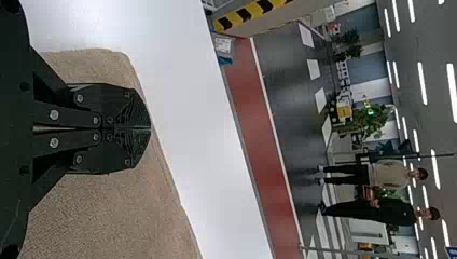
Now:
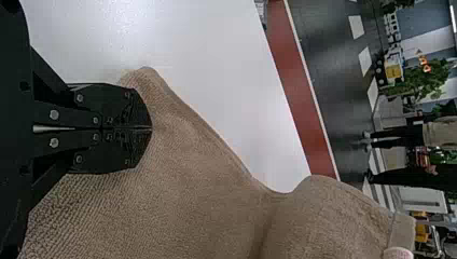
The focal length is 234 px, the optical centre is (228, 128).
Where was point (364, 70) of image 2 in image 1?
[320, 108]
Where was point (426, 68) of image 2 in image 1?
[370, 111]
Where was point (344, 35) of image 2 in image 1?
[303, 75]
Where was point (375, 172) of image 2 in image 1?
[328, 204]
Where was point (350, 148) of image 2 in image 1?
[306, 181]
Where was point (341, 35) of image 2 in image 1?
[300, 75]
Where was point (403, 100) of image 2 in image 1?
[352, 138]
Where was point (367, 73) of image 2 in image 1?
[321, 111]
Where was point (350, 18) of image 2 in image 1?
[309, 62]
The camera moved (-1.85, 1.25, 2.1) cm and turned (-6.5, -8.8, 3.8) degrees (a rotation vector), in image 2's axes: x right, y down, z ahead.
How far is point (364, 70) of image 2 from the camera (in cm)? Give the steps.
Match in image 1: (320, 108)
Lens distortion: small
Without the rotation = (320, 108) rotated by (6.5, 8.8, -3.8) degrees = (364, 70)
Parallax in x = 364 - 364 = 0 px, too small to triangulate
Depth by eye: about 599.8 cm
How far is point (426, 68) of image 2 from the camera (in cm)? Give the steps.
Match in image 1: (370, 111)
Lens distortion: small
Without the rotation = (370, 111) rotated by (6.5, 8.8, -3.8) degrees = (425, 68)
Parallax in x = 425 - 426 = -1 px, too small to triangulate
Depth by eye: about 704.4 cm
